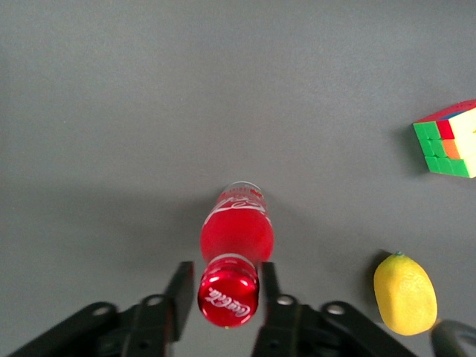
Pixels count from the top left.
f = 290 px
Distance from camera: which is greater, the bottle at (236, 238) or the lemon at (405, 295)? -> The lemon.
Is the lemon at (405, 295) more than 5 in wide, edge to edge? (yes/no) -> No.
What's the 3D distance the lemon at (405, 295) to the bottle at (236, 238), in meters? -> 0.212 m.
